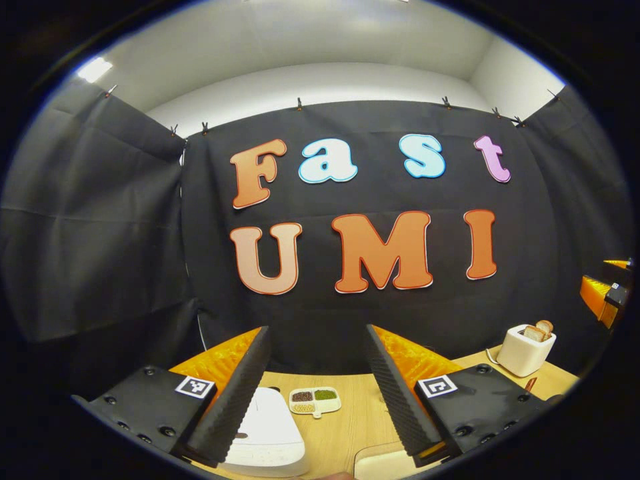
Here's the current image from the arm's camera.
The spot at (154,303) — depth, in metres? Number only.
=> 0.643
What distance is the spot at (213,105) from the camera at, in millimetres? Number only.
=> 993
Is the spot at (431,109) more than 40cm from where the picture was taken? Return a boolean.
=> true
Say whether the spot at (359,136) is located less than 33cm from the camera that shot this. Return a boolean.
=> false
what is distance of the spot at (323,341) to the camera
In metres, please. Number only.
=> 0.736
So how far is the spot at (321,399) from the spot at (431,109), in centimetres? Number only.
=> 143.6
